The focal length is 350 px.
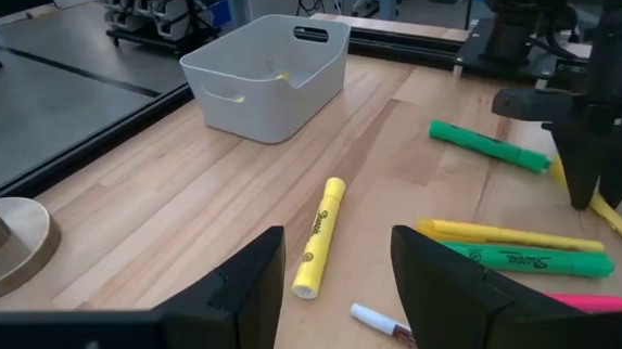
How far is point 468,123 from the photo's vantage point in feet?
1.374

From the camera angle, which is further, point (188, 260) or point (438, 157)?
point (438, 157)

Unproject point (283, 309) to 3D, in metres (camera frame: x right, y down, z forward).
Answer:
(-0.019, 0.096, 0.247)

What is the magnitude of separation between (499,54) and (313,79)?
11.00 inches

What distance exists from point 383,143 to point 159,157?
0.833 ft

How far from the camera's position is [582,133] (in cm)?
28.2

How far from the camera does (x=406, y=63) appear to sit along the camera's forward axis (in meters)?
0.556

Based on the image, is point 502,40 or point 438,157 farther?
point 502,40

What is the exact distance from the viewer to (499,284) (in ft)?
0.219

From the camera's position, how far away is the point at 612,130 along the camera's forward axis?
279mm

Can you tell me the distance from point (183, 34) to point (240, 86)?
2.850 m

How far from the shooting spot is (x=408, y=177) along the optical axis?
13.77 inches

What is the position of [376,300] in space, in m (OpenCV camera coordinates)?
(0.046, 0.090, 0.249)

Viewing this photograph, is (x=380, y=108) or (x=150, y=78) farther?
(x=150, y=78)

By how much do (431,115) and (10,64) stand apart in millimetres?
3901

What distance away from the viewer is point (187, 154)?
0.398 m

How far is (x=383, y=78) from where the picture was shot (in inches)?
20.39

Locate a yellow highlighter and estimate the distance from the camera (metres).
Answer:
(319, 234), 0.277 metres
